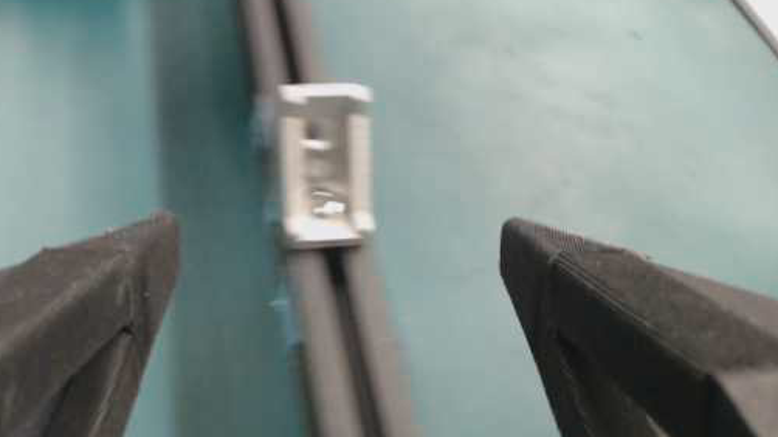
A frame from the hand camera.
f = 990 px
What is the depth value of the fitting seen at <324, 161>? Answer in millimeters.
242 mm.
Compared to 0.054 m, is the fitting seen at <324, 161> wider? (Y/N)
N.
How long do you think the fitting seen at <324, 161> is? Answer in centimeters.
3.8 cm.
